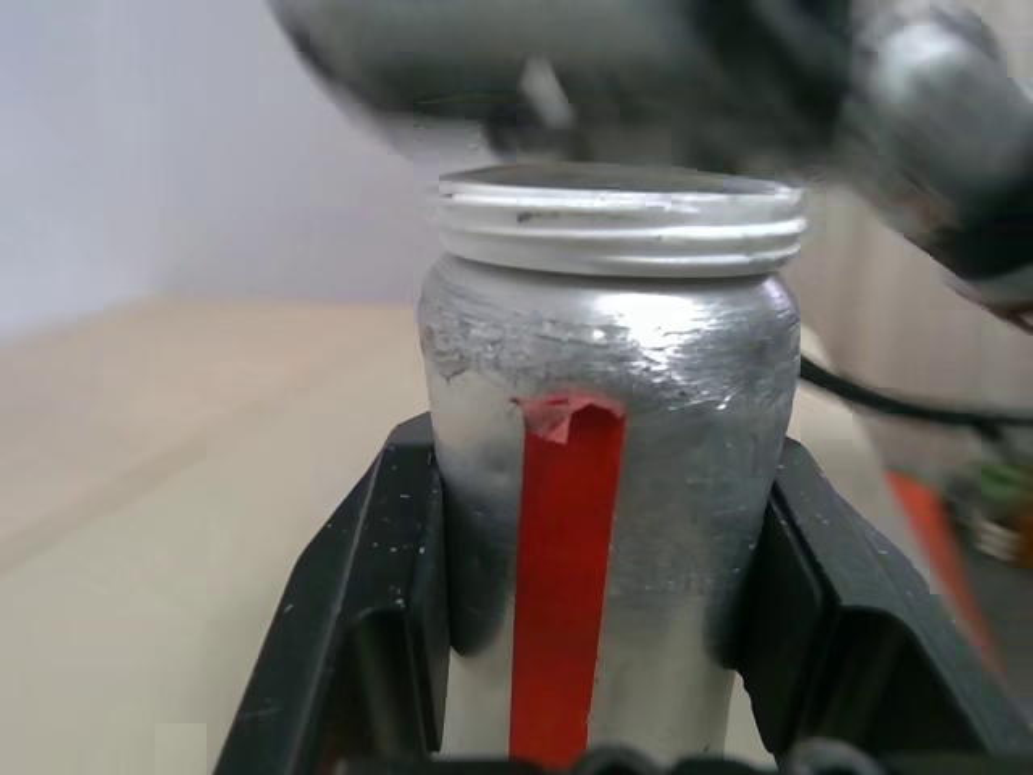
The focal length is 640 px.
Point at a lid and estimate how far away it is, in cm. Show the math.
Position in the image: (572, 218)
Endpoints: (437, 211), (803, 230)
Span in the image = √((803 - 437)² + (230 - 211)²) = 366 px
Real span ≈ 3.5 cm
Distance = focal length · real span / span in the image = 640 · 3.5 / 366 = 6.1 cm
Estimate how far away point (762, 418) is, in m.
0.06
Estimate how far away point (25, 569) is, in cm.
23.0
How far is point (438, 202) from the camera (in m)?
0.06
